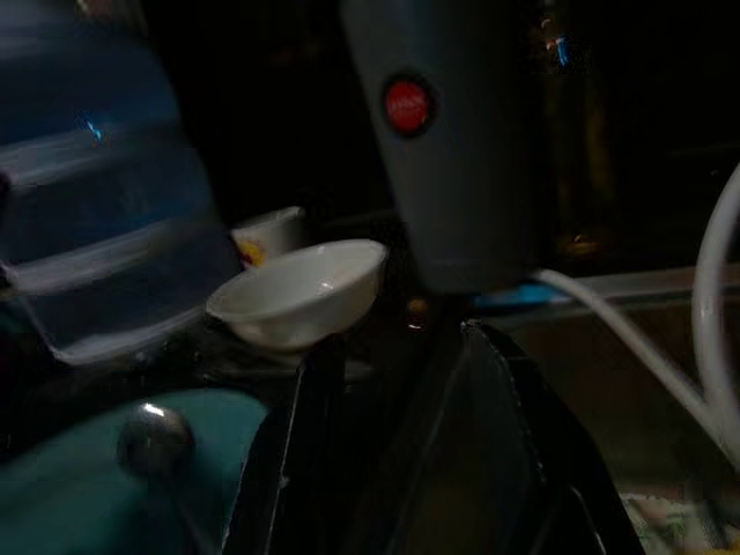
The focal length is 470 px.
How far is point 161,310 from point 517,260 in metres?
0.368

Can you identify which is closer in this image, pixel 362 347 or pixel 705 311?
pixel 705 311

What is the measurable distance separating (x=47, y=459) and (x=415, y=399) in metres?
0.245

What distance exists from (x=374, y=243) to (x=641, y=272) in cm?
22.3

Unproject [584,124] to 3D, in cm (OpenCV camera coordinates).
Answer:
(17.5, -11.4, 37.5)

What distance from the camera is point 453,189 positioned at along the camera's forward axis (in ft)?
1.203

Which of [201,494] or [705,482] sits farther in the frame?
[705,482]

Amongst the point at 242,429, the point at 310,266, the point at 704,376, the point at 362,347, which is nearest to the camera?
the point at 704,376

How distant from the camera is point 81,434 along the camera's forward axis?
0.317m

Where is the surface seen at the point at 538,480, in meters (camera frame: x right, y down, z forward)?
(0.024, 0.030, 0.065)

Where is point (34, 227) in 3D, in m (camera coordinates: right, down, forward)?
(-0.336, -0.038, 0.464)

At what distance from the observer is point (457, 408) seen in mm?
320

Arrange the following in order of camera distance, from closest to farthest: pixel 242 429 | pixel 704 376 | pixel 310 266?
1. pixel 704 376
2. pixel 242 429
3. pixel 310 266

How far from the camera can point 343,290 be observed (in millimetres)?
355

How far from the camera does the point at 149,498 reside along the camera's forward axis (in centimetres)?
23.7

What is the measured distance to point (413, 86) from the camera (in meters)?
0.344

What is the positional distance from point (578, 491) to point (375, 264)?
1.026 ft

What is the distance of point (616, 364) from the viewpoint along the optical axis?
1.180 feet

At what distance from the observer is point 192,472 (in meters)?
0.248

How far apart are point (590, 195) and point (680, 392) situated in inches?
6.58

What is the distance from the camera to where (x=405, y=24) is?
330mm

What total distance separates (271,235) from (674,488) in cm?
44.0
